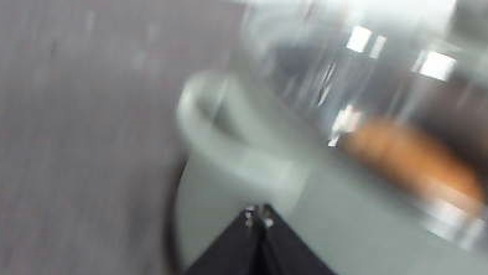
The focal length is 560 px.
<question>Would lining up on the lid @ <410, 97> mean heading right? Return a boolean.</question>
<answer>True</answer>
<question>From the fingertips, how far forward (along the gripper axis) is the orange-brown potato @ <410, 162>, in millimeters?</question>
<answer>Approximately 203 millimeters.</answer>
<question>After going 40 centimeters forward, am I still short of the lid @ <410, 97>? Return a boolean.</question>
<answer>False</answer>
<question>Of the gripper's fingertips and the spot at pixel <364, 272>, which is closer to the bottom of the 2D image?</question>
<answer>The spot at pixel <364, 272> is closer to the bottom edge than the gripper's fingertips.</answer>
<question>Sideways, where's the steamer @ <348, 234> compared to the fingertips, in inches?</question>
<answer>Approximately 1.5 inches to the right.</answer>
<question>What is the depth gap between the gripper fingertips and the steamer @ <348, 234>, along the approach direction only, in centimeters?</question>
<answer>Looks like 8.4 centimeters.</answer>
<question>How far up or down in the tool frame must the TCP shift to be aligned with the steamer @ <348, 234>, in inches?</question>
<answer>The TCP, moving up or down in the tool frame to center on the steamer @ <348, 234>, needs to go 2.3 inches down.</answer>
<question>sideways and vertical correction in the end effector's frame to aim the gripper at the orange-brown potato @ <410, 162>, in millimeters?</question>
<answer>Move the gripper 95 millimeters to the right and 82 millimeters down.</answer>
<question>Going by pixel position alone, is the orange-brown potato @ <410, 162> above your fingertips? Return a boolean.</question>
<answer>True.</answer>
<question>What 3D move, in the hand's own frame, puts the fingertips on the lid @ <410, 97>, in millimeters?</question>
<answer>In the tool frame, the offset from the fingertips to the lid @ <410, 97> is 100 millimeters to the right, 50 millimeters down and 235 millimeters forward.</answer>
